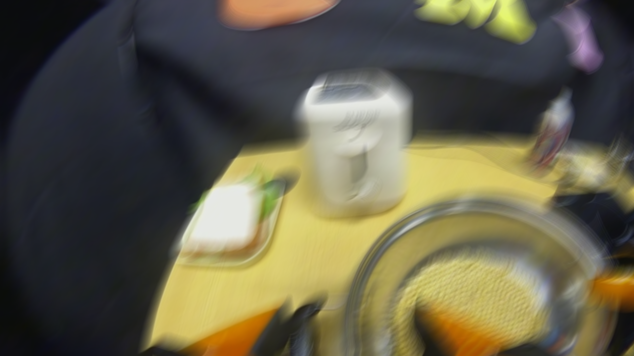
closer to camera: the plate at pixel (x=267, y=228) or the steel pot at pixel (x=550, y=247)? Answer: Going with the steel pot.
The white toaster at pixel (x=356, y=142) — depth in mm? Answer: It's roughly 229 mm from the lens.
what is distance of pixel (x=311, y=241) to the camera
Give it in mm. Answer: It's about 265 mm away.
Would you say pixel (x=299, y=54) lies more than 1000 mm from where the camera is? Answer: no
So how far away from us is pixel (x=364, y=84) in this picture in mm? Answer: It's about 325 mm away.
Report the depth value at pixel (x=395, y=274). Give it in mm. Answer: Depth: 178 mm.
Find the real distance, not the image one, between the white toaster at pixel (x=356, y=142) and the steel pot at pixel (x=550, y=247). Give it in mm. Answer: They're about 238 mm apart.
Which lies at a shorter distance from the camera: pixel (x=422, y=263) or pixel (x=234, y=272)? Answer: Looks like pixel (x=422, y=263).
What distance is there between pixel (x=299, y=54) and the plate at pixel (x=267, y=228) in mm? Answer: About 394 mm.
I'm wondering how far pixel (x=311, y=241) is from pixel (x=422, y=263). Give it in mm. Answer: Somewhere around 129 mm.
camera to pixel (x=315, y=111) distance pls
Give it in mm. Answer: Pixel (x=315, y=111) sits about 228 mm away.
